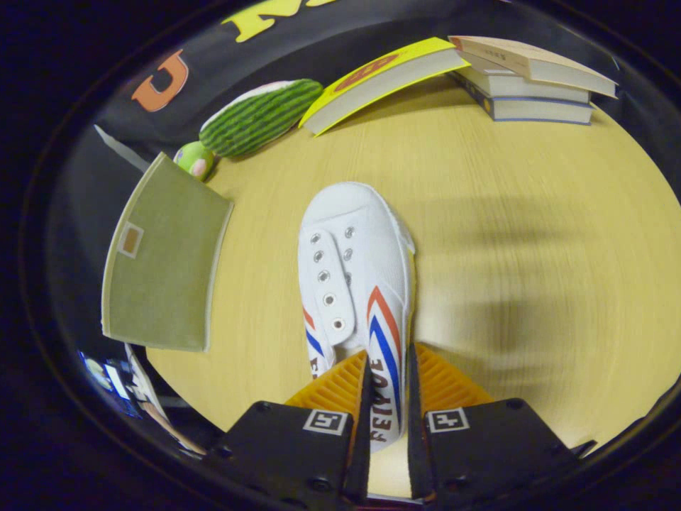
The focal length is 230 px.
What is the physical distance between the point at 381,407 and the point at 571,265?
6.88 inches

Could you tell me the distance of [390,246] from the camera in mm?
137

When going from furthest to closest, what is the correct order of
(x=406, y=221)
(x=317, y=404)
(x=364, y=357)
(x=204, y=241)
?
(x=204, y=241)
(x=406, y=221)
(x=364, y=357)
(x=317, y=404)

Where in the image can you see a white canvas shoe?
(353, 277)

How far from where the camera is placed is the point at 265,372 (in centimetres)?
20.0

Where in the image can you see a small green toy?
(194, 159)

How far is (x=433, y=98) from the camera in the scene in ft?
0.882

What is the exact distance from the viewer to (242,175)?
1.326 ft

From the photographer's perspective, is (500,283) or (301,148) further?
(301,148)

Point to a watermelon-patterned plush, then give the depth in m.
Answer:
[261,117], 0.319 m

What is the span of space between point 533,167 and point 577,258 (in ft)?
0.386

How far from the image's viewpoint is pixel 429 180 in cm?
19.4

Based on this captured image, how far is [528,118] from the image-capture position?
16.6 cm

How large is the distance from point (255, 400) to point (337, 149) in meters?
0.380

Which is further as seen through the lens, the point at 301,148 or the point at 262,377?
the point at 301,148

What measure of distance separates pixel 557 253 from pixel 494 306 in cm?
7.2

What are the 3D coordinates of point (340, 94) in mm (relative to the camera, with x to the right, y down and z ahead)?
(-17, -262, 246)

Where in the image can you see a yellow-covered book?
(381, 77)

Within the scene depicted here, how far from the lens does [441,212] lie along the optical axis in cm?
17.4

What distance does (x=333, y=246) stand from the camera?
0.153m

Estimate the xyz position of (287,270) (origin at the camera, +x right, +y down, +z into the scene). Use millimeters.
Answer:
(-55, 17, 230)

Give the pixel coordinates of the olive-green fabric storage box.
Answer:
[164,260]

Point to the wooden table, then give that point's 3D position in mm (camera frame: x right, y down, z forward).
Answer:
(530,233), at (143, -20, 130)
